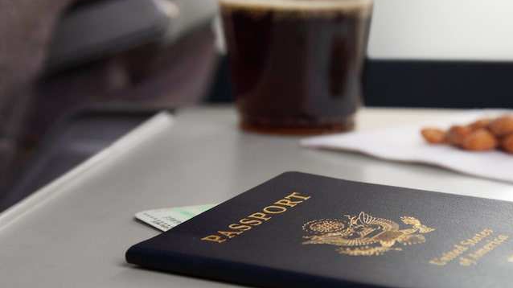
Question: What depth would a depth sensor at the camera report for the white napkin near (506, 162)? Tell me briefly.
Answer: Close to 497 mm.

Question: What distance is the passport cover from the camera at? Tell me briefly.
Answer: Around 371 mm.

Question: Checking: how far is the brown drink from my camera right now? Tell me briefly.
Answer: Maybe 537 mm.

